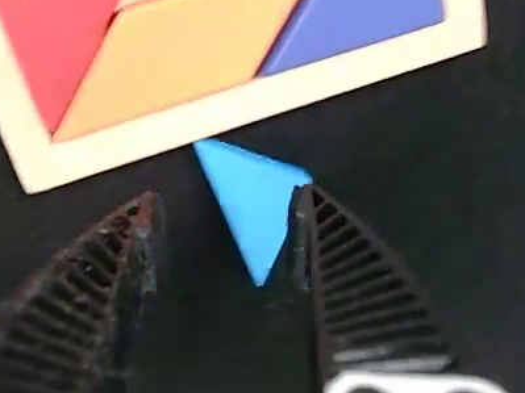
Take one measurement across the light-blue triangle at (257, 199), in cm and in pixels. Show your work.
Physical size ≈ 2.6 cm
Edges: (224, 215), (310, 176)
Apparent size = √((310 - 224)² + (215 - 176)²) = 94 px
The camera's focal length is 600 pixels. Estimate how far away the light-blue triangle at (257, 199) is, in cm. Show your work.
Depth = focal length · physical size / apparent size = 600 · 2.6 / 94 = 16.6 cm
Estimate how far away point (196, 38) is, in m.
0.142
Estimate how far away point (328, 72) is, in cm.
15.3
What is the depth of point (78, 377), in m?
0.081
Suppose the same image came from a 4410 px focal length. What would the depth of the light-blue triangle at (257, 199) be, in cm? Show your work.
Depth = focal length · physical size / apparent size = 4410 · 2.6 / 94 = 122.0 cm
